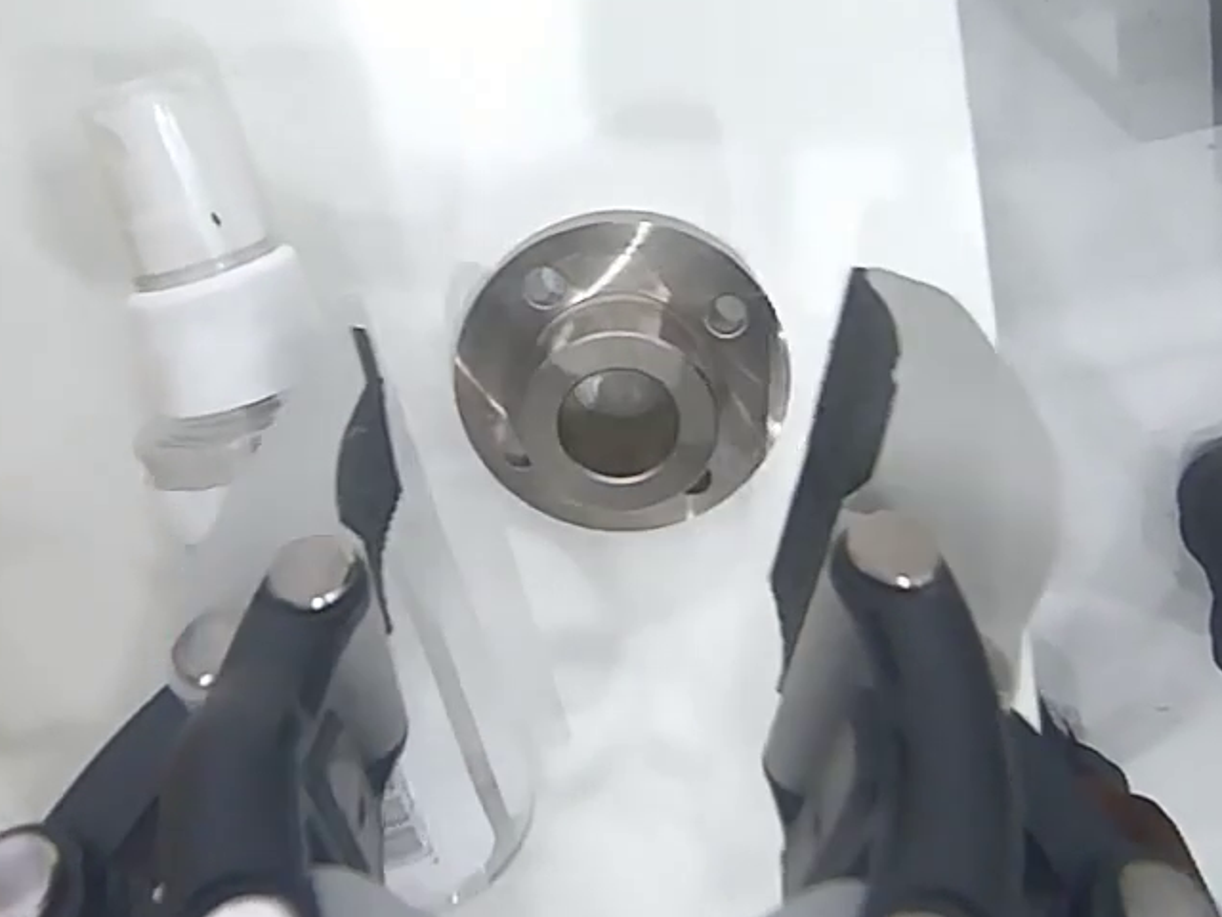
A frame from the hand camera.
The width across the round metal flange at (621, 360) works out to 5.4 centimetres.
The range from the camera to the round metal flange at (621, 360) is 14.0 centimetres.
